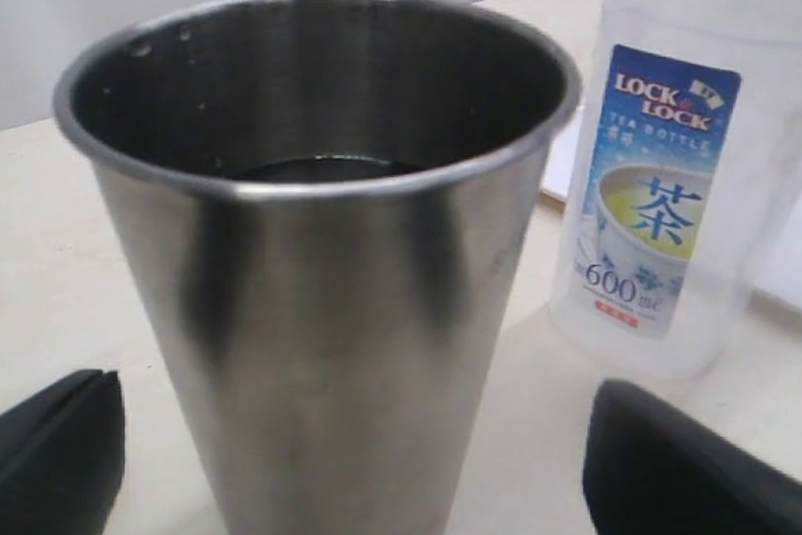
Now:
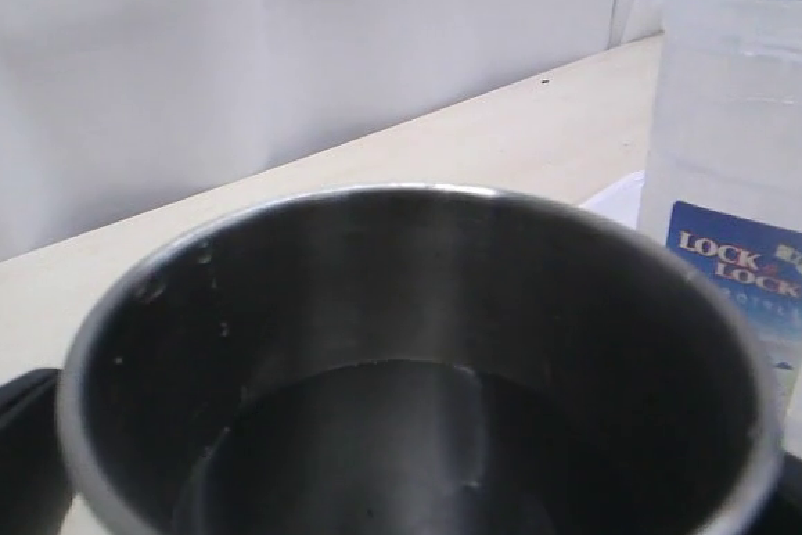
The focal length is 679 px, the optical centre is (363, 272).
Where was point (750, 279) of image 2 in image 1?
[669, 114]
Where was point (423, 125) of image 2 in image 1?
hidden
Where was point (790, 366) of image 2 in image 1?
[698, 196]
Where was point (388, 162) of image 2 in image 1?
hidden
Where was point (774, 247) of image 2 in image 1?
[690, 83]
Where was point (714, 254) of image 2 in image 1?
[641, 93]
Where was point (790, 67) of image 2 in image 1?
out of view
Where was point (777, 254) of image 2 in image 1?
[692, 89]
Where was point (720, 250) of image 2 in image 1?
[647, 88]
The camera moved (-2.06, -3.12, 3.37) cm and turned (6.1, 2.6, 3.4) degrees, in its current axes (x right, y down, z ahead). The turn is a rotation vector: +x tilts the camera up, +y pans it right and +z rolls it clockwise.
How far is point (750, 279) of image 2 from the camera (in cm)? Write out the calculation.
Match in image 1: (669, 114)
Lens distortion: small
Corrected for the turn = (669, 114) rotated by (-6.1, -2.6, -3.4) degrees = (620, 175)
Parallax in x = 620 - 750 = -130 px
Pixels from centre = 620 - 363 = 257 px
Depth = (focal length × move right - pixels from centre × move ahead) / parallax = (679 × (-2.06) - 257 × 3.37) / (-130) = (-1398.74 - 866.09) / (-130) = -2264.83 / (-130) = 17.4 cm
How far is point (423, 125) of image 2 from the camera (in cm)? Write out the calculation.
Match in image 1: hidden, so can't triangulate
Estimated depth ≈ 57.9 cm
